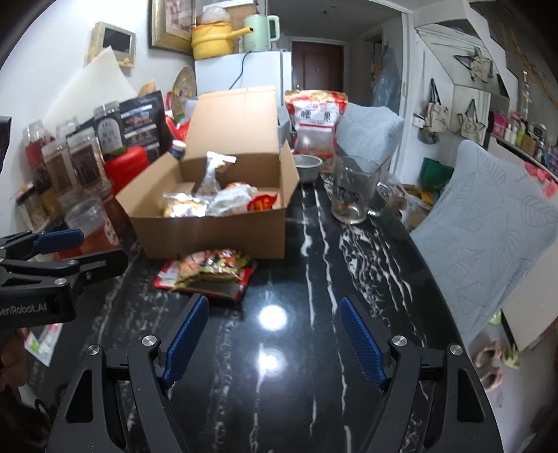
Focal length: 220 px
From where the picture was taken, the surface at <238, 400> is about 7 inches away.
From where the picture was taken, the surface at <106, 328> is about 8 inches away.
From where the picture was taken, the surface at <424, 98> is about 51 inches away.
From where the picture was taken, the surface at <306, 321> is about 9 inches away.
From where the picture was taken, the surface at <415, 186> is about 75 inches away.
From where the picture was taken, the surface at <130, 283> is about 11 inches away.
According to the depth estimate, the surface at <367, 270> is 12 inches from the camera.
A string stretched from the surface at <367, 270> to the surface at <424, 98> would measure 81 inches.
